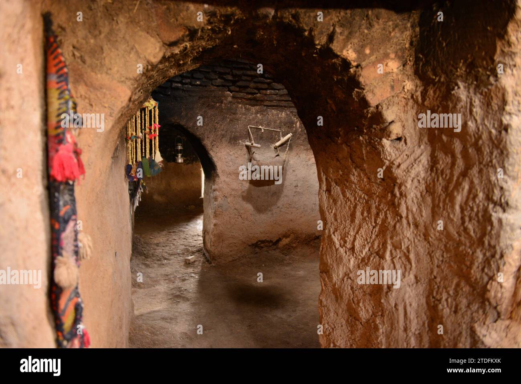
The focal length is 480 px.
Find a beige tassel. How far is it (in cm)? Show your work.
Pixel: (65, 271)
Edge pixels: (63, 252), (67, 288)
Span in the image = sqrt((67 - 63)^2 + (288 - 252)^2) = 36 px
Actual span ≈ 12.3 cm
Depth = focal length * actual span / span in the image = 480 * 12.3 / 36 = 164.0 cm
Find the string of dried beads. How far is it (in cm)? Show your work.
Pixel: (156, 128)
Edge pixels: (156, 105), (157, 151)
Span in the image = sqrt((157 - 156)^2 + (151 - 105)^2) = 46 px
Actual span ≈ 30.8 cm
Depth = focal length * actual span / span in the image = 480 * 30.8 / 46 = 321.4 cm
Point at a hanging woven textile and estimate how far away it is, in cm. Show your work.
Pixel: (63, 198)
Edge pixels: (47, 13), (71, 347)
Span in the image = sqrt((71 - 47)^2 + (347 - 13)^2) = 335 px
Actual span ≈ 113.7 cm
Depth = focal length * actual span / span in the image = 480 * 113.7 / 335 = 162.9 cm
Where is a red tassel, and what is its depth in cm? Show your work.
Pixel: (65, 165)
Edge pixels: (64, 181), (65, 144)
Span in the image = sqrt((65 - 64)^2 + (181 - 144)^2) = 37 px
Actual span ≈ 12.6 cm
Depth = focal length * actual span / span in the image = 480 * 12.6 / 37 = 163.5 cm
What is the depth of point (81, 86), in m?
1.740
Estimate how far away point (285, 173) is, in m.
4.810
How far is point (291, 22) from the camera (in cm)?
194.2
